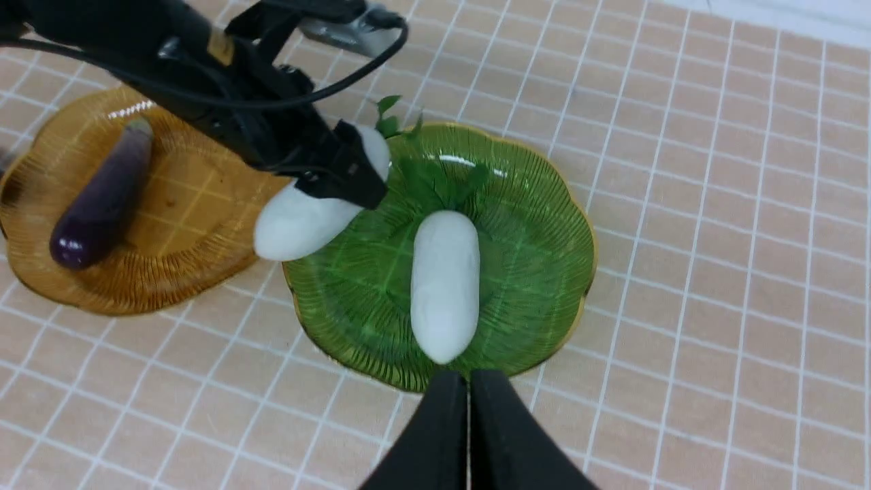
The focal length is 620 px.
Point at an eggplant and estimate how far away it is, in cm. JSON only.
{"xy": [98, 215], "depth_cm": 50.1}
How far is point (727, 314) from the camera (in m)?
0.51
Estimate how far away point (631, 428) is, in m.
0.47
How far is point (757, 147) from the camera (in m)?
0.60
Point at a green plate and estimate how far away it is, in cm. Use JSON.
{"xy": [536, 239], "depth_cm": 53.8}
